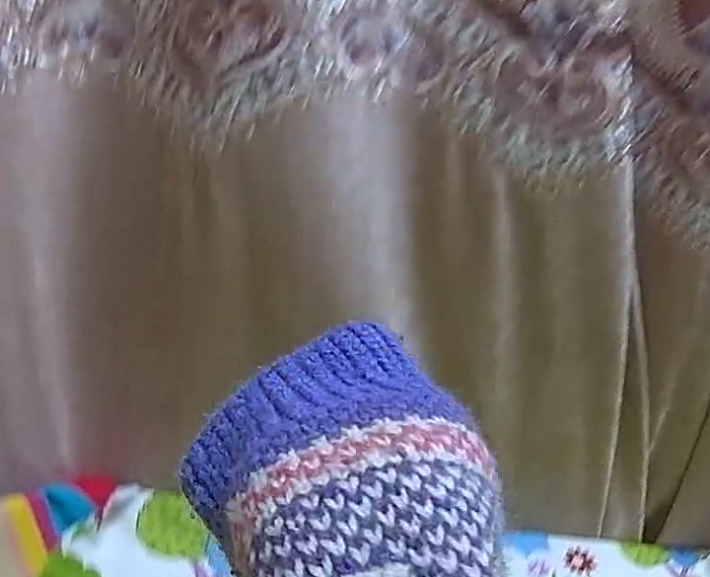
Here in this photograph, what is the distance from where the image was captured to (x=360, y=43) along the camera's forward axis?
54.9 cm

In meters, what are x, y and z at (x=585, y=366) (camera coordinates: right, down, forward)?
(0.246, 0.075, 0.615)

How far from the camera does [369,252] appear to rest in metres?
0.574

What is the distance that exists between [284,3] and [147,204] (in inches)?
8.81

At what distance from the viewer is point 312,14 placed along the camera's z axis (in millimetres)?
518

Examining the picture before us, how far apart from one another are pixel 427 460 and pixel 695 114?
0.652m

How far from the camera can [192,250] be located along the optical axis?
55.6 centimetres

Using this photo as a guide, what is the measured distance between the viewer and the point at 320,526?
8.6cm

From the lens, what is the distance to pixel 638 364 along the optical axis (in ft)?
2.073

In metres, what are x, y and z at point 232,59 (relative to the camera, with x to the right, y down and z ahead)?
(-0.108, -0.210, 0.514)

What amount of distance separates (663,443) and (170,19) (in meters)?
0.719

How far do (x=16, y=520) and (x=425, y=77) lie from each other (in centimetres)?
54.8

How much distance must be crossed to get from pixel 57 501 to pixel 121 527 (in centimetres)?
8.2

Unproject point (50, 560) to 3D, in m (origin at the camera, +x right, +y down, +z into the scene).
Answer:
(-0.285, 0.232, 0.467)

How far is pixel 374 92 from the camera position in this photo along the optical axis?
56.3cm

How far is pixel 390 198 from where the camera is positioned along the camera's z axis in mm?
576

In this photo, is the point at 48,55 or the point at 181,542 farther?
the point at 181,542

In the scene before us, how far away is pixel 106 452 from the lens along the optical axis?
1.987ft

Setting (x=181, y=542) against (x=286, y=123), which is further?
(x=181, y=542)

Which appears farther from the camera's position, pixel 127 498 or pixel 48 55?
pixel 127 498

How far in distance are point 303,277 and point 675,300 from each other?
0.409 meters
